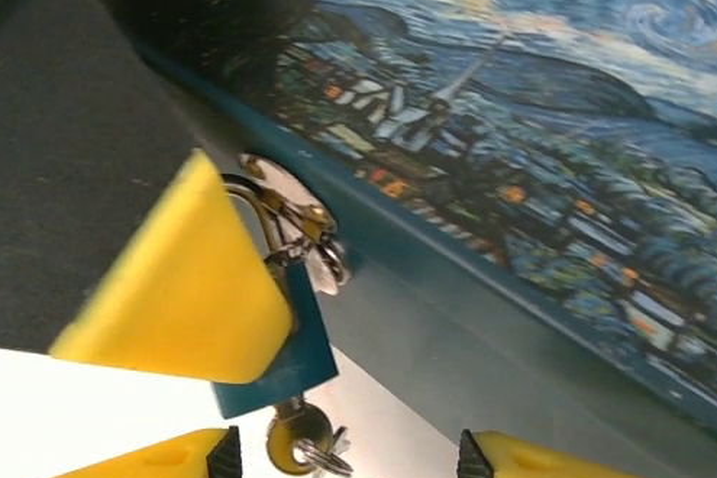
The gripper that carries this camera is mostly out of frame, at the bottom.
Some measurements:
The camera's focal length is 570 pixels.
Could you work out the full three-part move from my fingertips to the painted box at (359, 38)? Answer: To get to the painted box at (359, 38): 2 mm to the right, 60 mm up and 51 mm forward.
